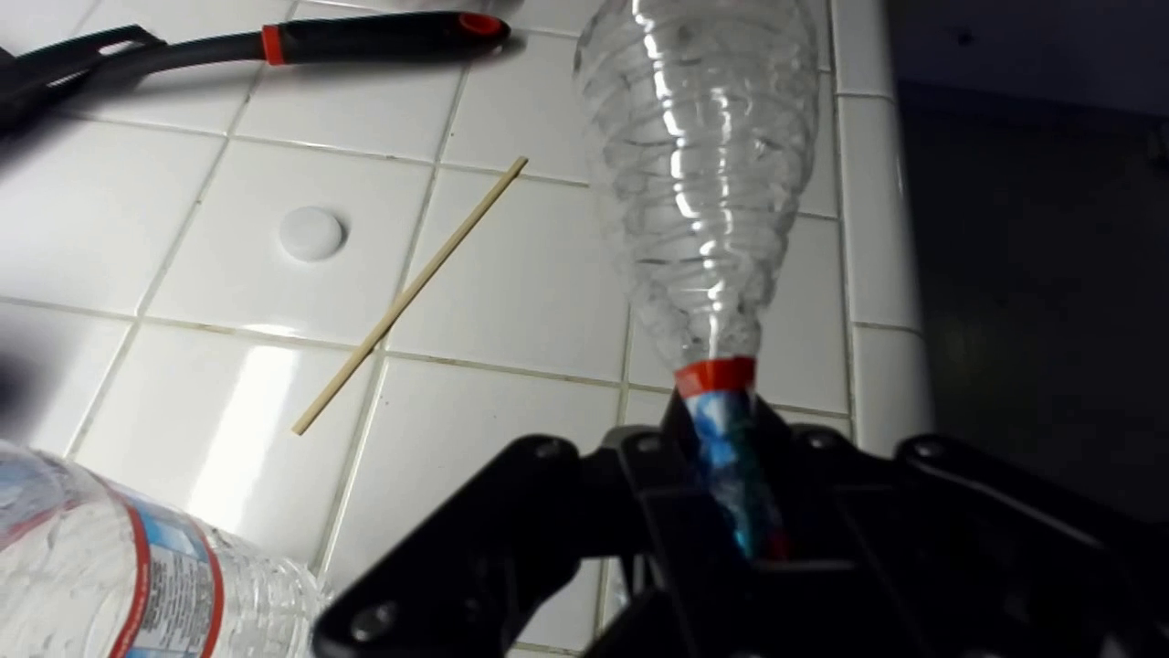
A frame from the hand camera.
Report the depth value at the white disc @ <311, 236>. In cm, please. 34.3 centimeters.
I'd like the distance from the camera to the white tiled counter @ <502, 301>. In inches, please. 13.0 inches.
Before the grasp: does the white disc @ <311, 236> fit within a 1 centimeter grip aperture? No.
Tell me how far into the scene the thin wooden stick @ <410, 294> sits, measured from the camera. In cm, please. 32.9 centimeters.
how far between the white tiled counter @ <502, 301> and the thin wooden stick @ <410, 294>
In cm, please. 4.5 centimeters.
